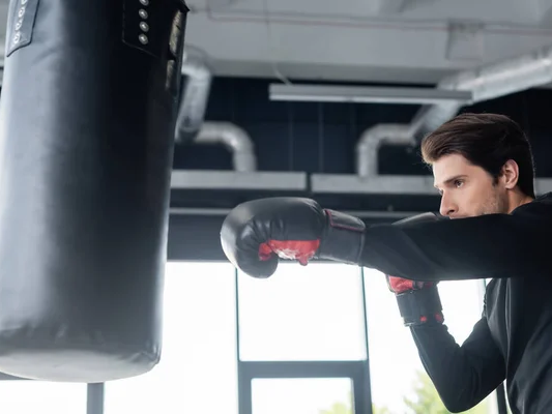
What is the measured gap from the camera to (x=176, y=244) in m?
5.26

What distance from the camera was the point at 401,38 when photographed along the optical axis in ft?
16.3

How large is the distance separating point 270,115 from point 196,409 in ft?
6.48

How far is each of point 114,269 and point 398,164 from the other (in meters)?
4.34

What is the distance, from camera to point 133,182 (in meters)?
1.58

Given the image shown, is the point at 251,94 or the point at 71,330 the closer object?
the point at 71,330

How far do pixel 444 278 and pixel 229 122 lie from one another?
409 centimetres

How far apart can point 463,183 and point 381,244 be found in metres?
0.31

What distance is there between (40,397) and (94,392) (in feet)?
1.01

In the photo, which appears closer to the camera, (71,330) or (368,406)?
(71,330)

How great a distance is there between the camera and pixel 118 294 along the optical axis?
1.49 meters

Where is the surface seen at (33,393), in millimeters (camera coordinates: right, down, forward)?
(-1427, 1101, 4842)

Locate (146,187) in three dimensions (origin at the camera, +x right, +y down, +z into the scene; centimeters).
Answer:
(-25, -4, 161)

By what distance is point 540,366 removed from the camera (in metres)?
1.38

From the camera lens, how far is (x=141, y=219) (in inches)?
62.0

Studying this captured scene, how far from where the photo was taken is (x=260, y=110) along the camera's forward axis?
18.0ft

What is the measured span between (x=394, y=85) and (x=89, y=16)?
160 inches

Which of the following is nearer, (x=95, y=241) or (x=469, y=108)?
(x=95, y=241)

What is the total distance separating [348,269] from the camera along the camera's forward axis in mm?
5376

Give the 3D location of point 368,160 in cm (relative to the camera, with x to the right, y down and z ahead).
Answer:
(59, -29, 519)

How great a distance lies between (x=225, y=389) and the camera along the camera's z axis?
198 inches
